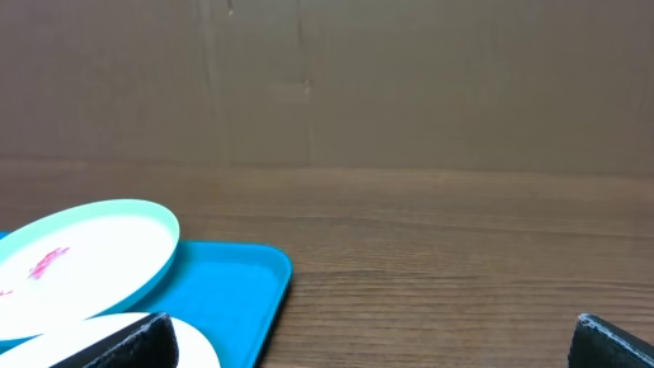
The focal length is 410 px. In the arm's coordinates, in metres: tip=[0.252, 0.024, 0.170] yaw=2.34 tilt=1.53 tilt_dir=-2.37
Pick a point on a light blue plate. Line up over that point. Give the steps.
Light blue plate: at (71, 263)
Where the gripper would land: below the picture
Error right in the picture: about -0.299 m
Error up in the picture: about 0.253 m
Picture right, in the arm's axes = (cos(yaw), sin(yaw)) = (cos(2.34), sin(2.34)) = (-0.696, 0.718)
Picture up, in the arm's axes = (-sin(yaw), cos(yaw)) = (-0.718, -0.696)
Move = error right * picture right + error up * picture up = -0.299 * (-0.696, 0.718) + 0.253 * (-0.718, -0.696) = (0.026, -0.391) m
New position = tip + move = (0.252, 0.024) + (0.026, -0.391) = (0.278, -0.367) m
Distance to move = sqrt(0.026^2 + (-0.391)^2) = 0.392 m
Lined up before moving (within 0.02 m)? 0.392 >= 0.02, so no
